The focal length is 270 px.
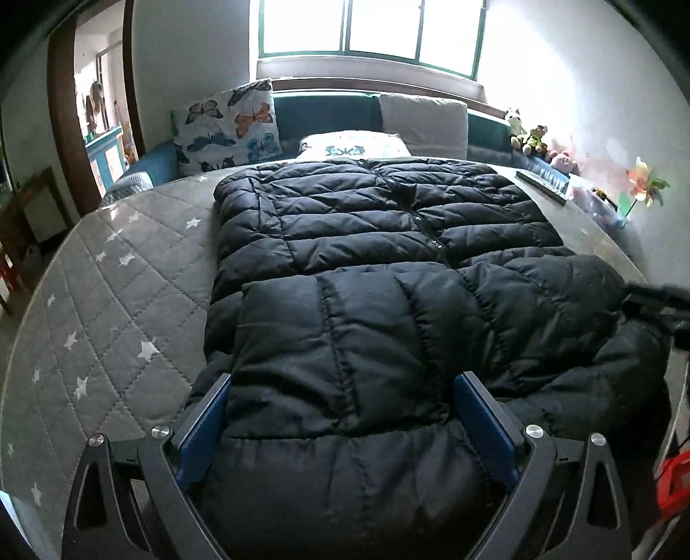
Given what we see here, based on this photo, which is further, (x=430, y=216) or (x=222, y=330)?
(x=430, y=216)

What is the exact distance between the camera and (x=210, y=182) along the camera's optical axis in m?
0.418

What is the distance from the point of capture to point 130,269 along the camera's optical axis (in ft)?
0.843

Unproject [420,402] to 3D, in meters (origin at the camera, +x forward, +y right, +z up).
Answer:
(0.129, 0.040, -0.056)

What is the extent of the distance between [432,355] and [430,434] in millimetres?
47

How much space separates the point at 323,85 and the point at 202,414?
2484 mm

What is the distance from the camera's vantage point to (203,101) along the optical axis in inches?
48.31

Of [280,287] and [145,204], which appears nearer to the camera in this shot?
[280,287]

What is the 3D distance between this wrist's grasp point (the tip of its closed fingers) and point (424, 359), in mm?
47

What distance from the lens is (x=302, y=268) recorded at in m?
0.211

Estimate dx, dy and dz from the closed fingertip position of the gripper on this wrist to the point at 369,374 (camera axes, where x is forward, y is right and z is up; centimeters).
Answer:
(0.2, 1.3, -0.5)

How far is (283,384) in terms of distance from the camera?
4.92 inches

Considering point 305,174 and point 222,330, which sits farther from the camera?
point 305,174

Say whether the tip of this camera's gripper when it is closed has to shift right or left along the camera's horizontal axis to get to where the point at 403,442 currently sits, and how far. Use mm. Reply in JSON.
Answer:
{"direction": "right", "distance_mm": 28}

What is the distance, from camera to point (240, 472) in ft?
0.292

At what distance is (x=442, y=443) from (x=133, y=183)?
1.469 metres

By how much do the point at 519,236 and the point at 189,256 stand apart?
1.360 ft

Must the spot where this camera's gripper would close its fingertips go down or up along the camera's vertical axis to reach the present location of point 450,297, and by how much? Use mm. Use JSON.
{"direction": "up", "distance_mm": 34}

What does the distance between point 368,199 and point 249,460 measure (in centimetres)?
29.6

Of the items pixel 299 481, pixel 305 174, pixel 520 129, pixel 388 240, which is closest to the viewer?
pixel 299 481

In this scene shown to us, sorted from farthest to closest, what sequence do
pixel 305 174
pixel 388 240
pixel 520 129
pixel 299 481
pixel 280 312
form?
pixel 520 129 > pixel 305 174 > pixel 388 240 > pixel 280 312 > pixel 299 481

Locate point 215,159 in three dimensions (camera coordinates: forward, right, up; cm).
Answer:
(146.0, -87.8, 92.8)

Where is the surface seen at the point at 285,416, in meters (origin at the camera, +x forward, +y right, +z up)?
(0.115, -0.028, -0.057)

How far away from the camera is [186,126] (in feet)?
4.184

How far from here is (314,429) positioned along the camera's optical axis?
0.113m

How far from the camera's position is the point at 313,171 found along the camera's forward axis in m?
0.362
